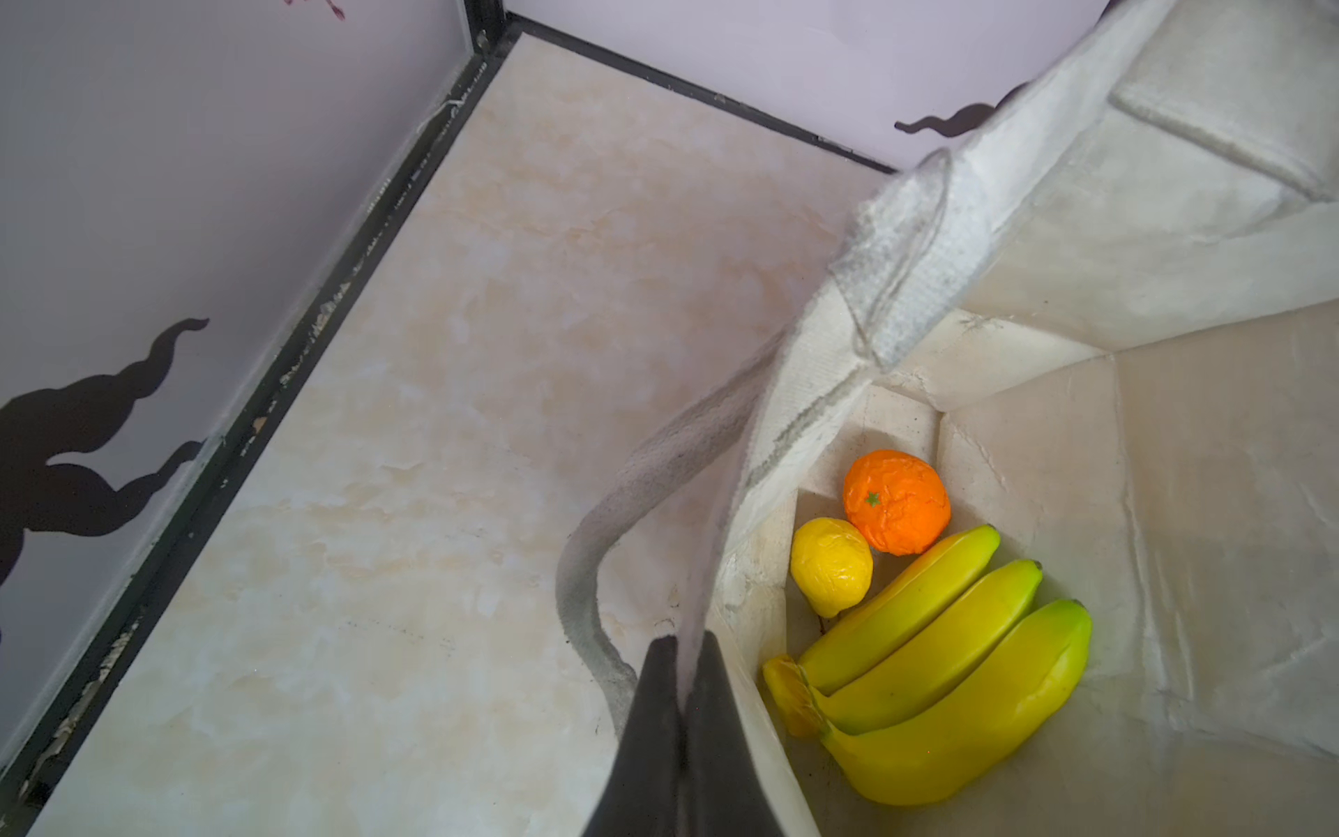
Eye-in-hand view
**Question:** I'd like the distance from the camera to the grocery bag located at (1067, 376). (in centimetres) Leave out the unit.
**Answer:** 27.2

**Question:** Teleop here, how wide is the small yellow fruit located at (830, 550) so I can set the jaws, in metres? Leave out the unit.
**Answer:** 0.053

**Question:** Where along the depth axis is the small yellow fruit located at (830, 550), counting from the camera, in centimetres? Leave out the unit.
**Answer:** 30.7

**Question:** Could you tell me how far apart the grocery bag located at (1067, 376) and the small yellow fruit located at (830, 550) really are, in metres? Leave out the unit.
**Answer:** 0.168

